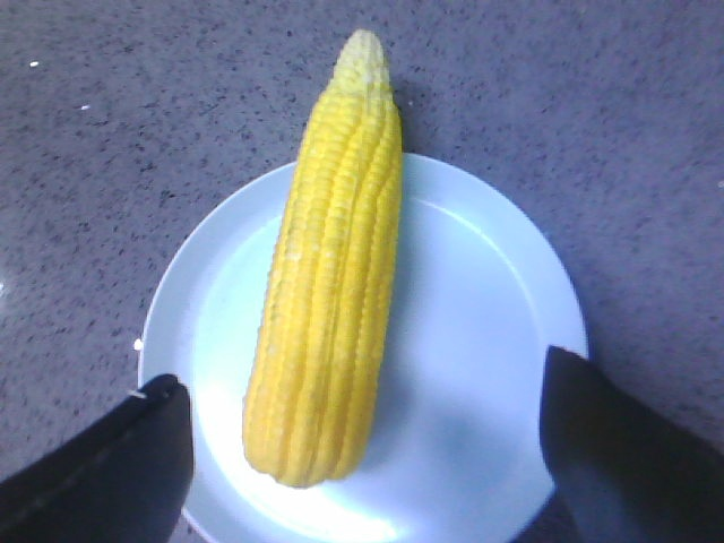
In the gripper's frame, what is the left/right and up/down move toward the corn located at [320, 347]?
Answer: You'd move 1.7 cm left and 2.8 cm down.
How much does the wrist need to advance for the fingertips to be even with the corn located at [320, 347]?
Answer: 7.6 cm more.
